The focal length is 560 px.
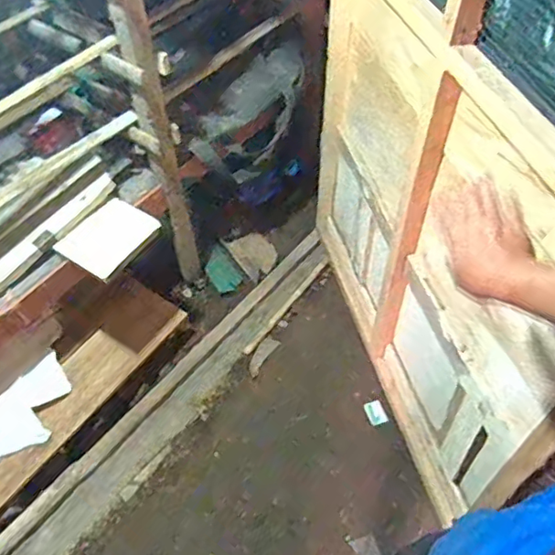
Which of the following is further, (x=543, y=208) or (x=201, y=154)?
(x=201, y=154)

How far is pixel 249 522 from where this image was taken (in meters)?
1.429

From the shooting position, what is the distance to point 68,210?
1.325 metres

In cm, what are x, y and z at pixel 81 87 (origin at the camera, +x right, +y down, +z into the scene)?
(-50.5, -49.3, 142.7)

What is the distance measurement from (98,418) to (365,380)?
29.44 inches

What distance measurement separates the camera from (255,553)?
1367 millimetres

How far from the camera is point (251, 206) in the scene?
6.081 feet

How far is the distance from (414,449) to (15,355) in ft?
3.396

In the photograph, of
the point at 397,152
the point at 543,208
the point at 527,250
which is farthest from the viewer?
the point at 397,152

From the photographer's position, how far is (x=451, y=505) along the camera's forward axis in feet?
4.298

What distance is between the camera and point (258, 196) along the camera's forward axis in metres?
1.835

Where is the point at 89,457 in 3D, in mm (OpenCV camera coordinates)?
(-493, 468, 1491)

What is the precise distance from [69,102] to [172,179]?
1.134 ft

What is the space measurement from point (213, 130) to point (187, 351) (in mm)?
653

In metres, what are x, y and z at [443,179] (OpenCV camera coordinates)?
(0.309, -0.183, 1.038)

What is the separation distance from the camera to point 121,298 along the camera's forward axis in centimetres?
157.6

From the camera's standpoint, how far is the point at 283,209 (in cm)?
187.0

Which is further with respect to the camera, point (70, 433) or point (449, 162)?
point (70, 433)

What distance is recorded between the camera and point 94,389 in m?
1.542

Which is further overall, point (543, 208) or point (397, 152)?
point (397, 152)

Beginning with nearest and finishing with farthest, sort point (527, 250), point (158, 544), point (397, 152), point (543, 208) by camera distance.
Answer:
1. point (527, 250)
2. point (543, 208)
3. point (397, 152)
4. point (158, 544)

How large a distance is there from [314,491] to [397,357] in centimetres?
40.6

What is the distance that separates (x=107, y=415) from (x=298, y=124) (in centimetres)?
102.0
